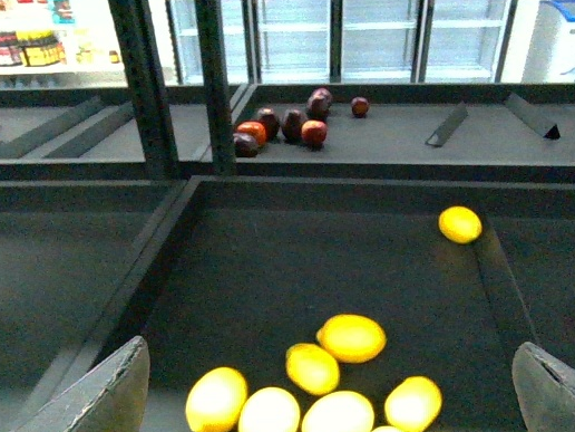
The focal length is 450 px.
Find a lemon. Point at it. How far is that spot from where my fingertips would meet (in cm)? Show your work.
Where the fingertips would meet: pixel (329, 356), depth: about 10.0 cm
Lemon: pixel (460, 222), depth: about 83.5 cm
Ahead = object depth - fingertip depth = 83.5 - 10.0 = 73.5 cm
Right of the fingertips: about 30.5 cm
Down from the fingertips: about -8.6 cm
Total distance = sqrt(ahead^2 + right^2 + down^2) = sqrt(73.5^2 + 30.5^2 + (-8.6)^2) = 80.0 cm
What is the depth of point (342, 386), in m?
0.580
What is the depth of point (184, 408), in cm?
56.4
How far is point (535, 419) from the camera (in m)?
0.092
